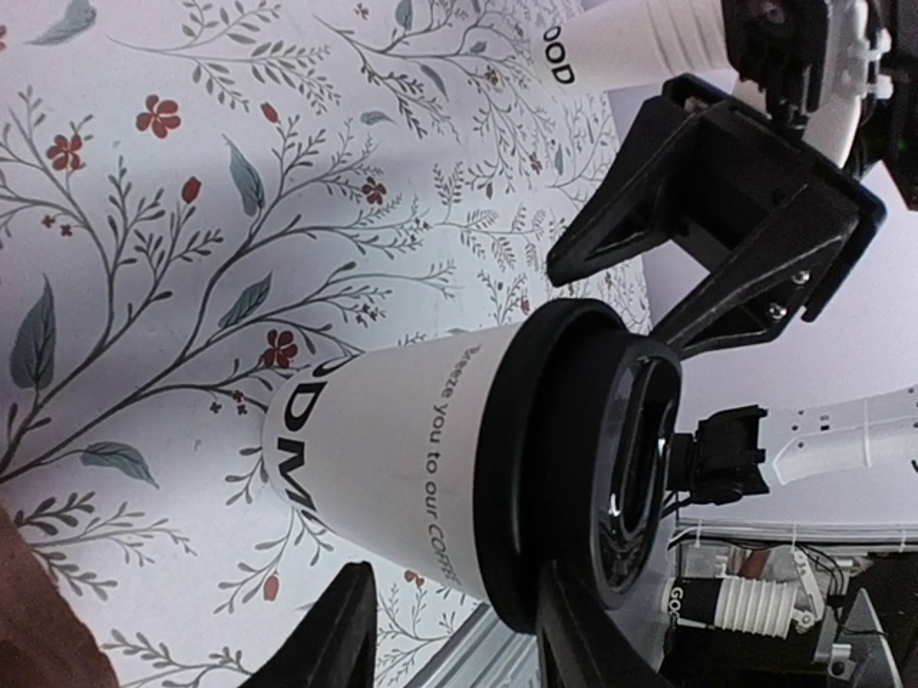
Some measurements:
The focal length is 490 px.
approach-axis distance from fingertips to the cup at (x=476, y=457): 14 millimetres
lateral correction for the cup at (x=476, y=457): 4 millimetres right
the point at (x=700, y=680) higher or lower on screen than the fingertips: lower
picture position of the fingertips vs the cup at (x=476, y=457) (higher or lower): lower
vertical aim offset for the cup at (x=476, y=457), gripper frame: 23 millimetres up
